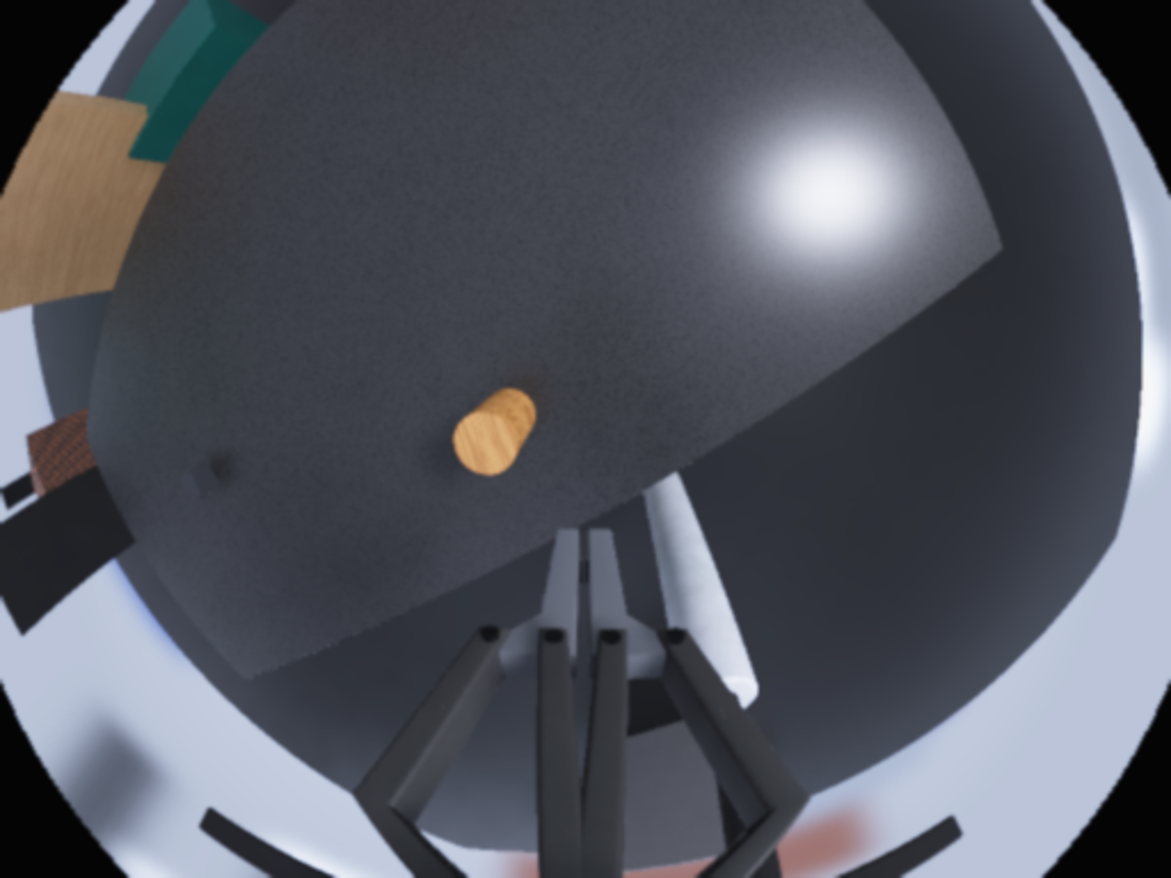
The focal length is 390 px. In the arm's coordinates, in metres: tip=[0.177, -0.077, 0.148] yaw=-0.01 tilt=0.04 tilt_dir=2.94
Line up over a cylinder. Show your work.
Cylinder: at (495, 430)
Going straight down, the gripper lands at: (594, 417)
Offset right in the picture ≈ -0.055 m
Offset up in the picture ≈ 0.009 m (as if seen from straight overhead; perspective puts the point's pixel below the landing spot)
Picture right, in the arm's axes = (cos(yaw), sin(yaw)) = (cos(-0.01), sin(-0.01)) = (1.000, -0.010)
Picture up, in the arm's axes = (-sin(yaw), cos(yaw)) = (0.010, 1.000)
Move = offset right * picture right + offset up * picture up = -0.055 * (1.000, -0.010) + 0.009 * (0.010, 1.000) = (-0.055, 0.010) m
Target = tip + move = (0.177, -0.077) + (-0.055, 0.010) = (0.122, -0.067) m
Distance to move = sqrt((-0.055)^2 + 0.010^2) = 0.056 m
Already lined up (within 0.02 m)? 0.056 >= 0.02, so no
